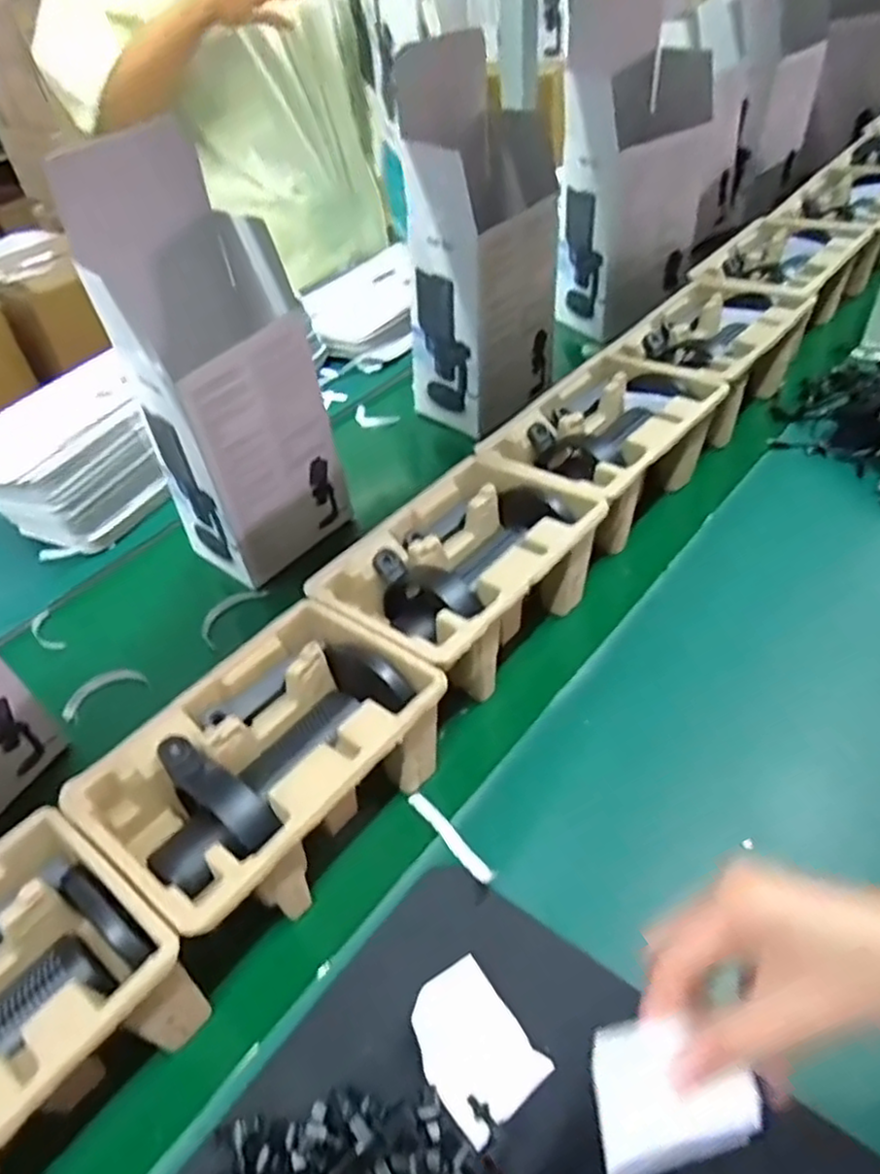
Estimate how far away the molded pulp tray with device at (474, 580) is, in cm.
59.5
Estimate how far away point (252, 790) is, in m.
0.44
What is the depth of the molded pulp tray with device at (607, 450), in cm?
69.9
